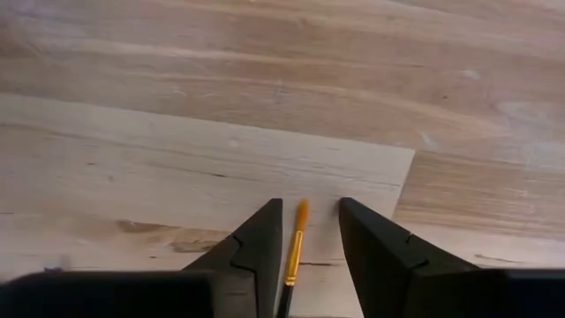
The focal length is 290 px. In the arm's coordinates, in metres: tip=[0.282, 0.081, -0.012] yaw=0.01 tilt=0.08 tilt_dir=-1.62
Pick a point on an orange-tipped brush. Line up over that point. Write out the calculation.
Orange-tipped brush: at (297, 240)
Going straight down, the gripper lands at: (316, 205)
Gap right in the image: about -0.007 m
Gap up in the image: about -0.016 m
Image right, in the arm's axes = (cos(yaw), sin(yaw)) = (cos(0.01), sin(0.01)) = (1.000, 0.010)
Image up, in the arm's axes = (-sin(yaw), cos(yaw)) = (-0.010, 1.000)
Move = gap right * image right + gap up * image up = -0.007 * (1.000, 0.010) + (-0.016) * (-0.010, 1.000) = (-0.007, -0.016) m
New position = tip + move = (0.282, 0.081) + (-0.007, -0.016) = (0.275, 0.065) m
Length of the move = sqrt((-0.007)^2 + (-0.016)^2) = 0.017 m
Lined up before the move (within 0.02 m)? 0.017 < 0.02, so yes
